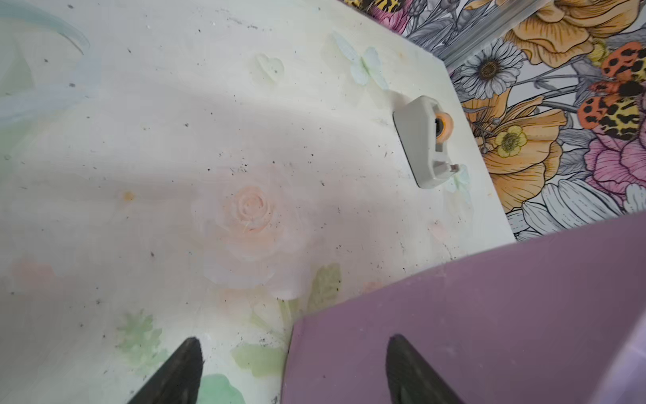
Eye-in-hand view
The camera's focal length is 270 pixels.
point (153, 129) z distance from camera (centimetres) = 18.7
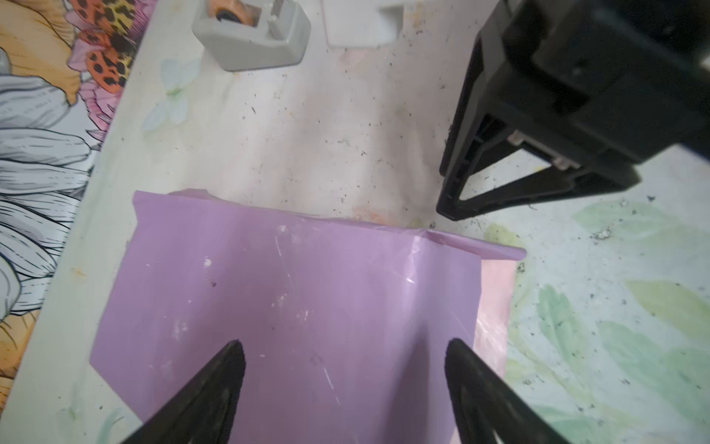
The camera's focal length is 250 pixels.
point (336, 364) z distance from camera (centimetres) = 11.9
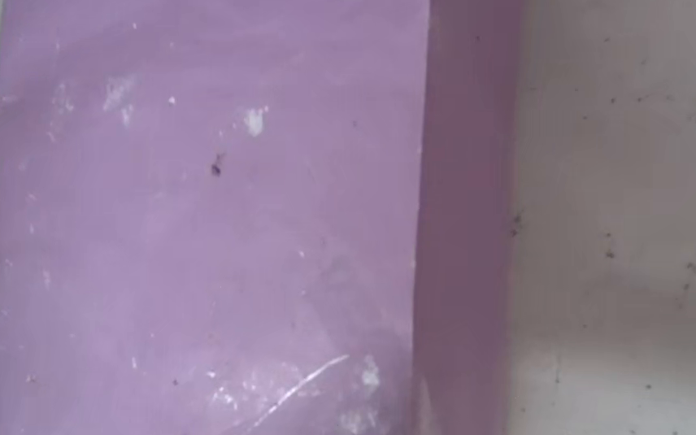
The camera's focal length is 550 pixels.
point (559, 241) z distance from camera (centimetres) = 16.8
